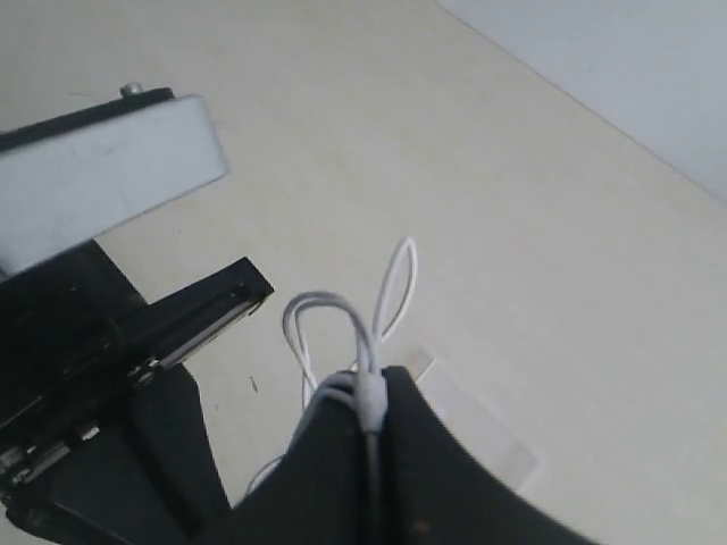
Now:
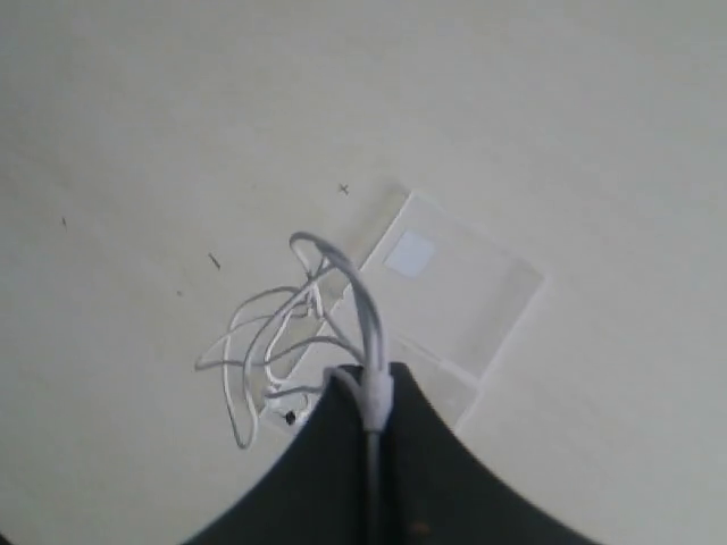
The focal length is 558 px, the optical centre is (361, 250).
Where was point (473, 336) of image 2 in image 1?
hidden
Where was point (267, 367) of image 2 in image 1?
hidden
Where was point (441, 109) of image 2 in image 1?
[467, 297]
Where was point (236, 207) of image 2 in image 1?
[284, 341]
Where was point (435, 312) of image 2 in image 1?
hidden
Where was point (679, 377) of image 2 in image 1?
out of view
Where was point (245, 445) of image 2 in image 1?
out of view
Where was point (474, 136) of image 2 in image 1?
[491, 324]
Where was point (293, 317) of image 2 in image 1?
hidden
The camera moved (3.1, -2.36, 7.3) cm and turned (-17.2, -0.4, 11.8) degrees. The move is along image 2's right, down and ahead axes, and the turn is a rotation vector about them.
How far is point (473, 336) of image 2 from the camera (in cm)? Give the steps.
Same point in image 1: hidden, so can't triangulate
Depth by eye ~ 37.9 cm
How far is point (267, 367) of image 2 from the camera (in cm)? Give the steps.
Same point in image 1: hidden, so can't triangulate
Depth by eye ~ 37.6 cm
